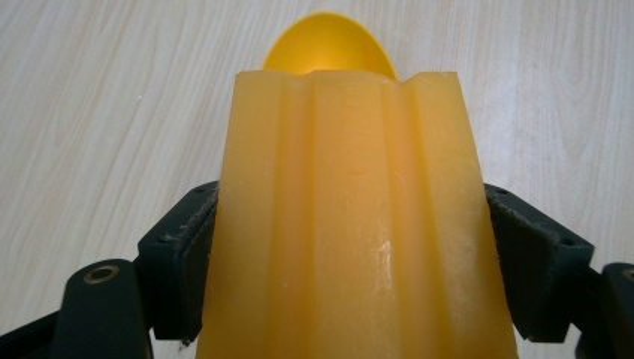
Prompt: Not the pixel distance, the real one: how far is the spot at pixel (417, 100) from the spot at pixel (175, 103)? Give it in millimeters. Digits only.
Response: 204

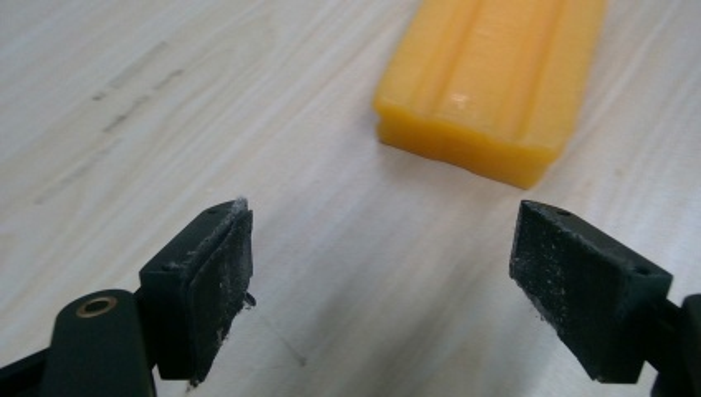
Prompt: Not the pixel distance, the real one: how far is the spot at pixel (281, 210) from the spot at pixel (58, 55)? Give it in millimeters. Digits only.
Response: 179

